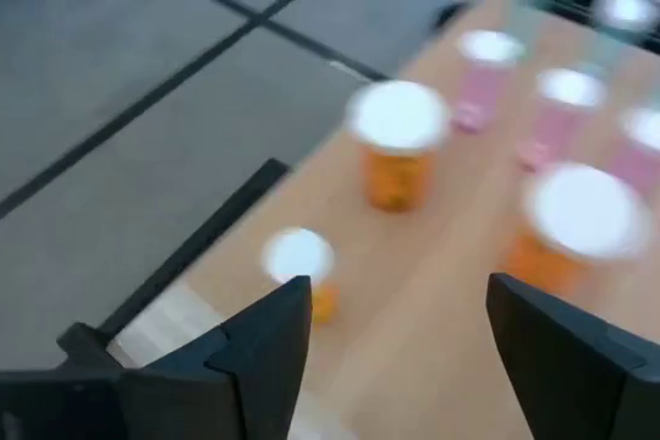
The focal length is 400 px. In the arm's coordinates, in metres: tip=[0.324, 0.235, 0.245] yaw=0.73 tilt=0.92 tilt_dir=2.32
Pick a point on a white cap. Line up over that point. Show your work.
White cap: at (399, 114)
Going straight down, the gripper lands at: (388, 373)
Error right in the image ≈ 0.007 m
Error up in the image ≈ 0.108 m
Image right, in the arm's axes = (cos(yaw), sin(yaw)) = (cos(0.73), sin(0.73)) = (0.745, 0.667)
Image up, in the arm's axes = (-sin(yaw), cos(yaw)) = (-0.667, 0.745)
Move = error right · image right + error up · image up = 0.007 · (0.745, 0.667) + 0.108 · (-0.667, 0.745) = (-0.067, 0.085) m
Goal = tip + move = (0.324, 0.235) + (-0.067, 0.085) = (0.257, 0.320) m
Length of the move = √((-0.067)² + 0.085²) = 0.108 m
Lined up before the move (within 0.02 m)? 0.108 ≥ 0.02, so no
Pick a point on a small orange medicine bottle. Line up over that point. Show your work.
Small orange medicine bottle: at (298, 256)
Going straight down, the gripper lands at: (388, 373)
Error right in the image ≈ -0.037 m
Error up in the image ≈ 0.033 m
Image right, in the arm's axes = (cos(yaw), sin(yaw)) = (cos(0.73), sin(0.73)) = (0.745, 0.667)
Image up, in the arm's axes = (-sin(yaw), cos(yaw)) = (-0.667, 0.745)
Move = error right · image right + error up · image up = -0.037 · (0.745, 0.667) + 0.033 · (-0.667, 0.745) = (-0.050, 0.000) m
Goal = tip + move = (0.324, 0.235) + (-0.050, 0.000) = (0.274, 0.235) m
Length of the move = √((-0.050)² + 0.000²) = 0.050 m
Lined up before the move (within 0.02 m)? 0.050 ≥ 0.02, so no
